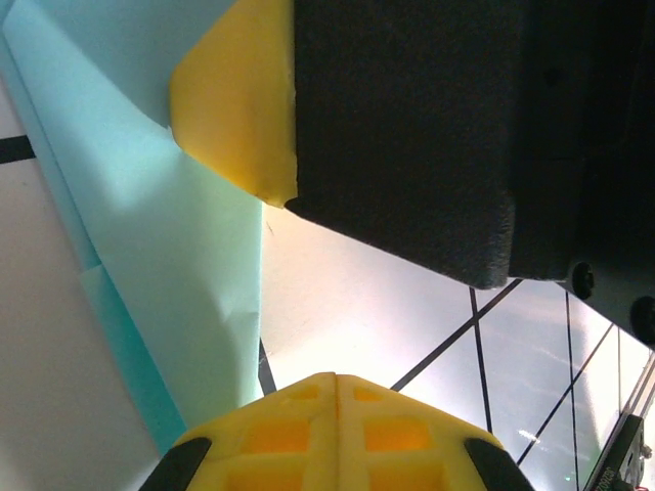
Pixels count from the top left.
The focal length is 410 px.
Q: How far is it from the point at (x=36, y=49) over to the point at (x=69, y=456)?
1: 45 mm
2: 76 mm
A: 2
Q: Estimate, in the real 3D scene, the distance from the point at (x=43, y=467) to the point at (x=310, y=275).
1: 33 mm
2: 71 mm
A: 2
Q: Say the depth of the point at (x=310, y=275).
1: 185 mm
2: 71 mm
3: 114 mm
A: 3
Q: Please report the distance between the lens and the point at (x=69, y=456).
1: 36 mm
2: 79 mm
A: 2
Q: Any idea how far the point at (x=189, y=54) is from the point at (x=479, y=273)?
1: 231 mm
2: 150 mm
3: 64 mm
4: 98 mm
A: 3
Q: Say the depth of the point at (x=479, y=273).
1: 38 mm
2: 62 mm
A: 2
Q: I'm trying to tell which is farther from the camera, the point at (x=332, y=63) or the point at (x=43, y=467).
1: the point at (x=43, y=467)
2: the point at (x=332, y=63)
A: 1
